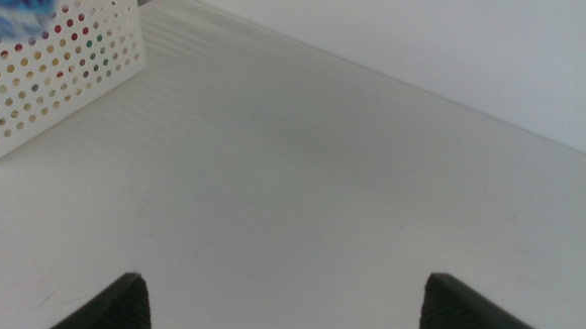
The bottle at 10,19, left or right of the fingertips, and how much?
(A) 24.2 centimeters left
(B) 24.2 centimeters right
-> A
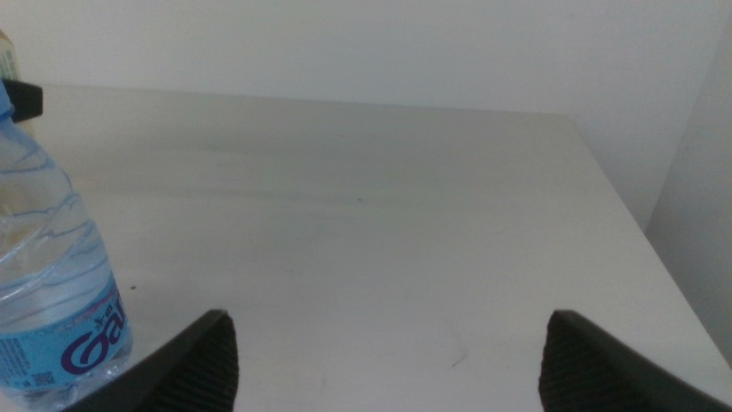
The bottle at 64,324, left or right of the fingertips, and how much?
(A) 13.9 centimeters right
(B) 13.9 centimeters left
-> B
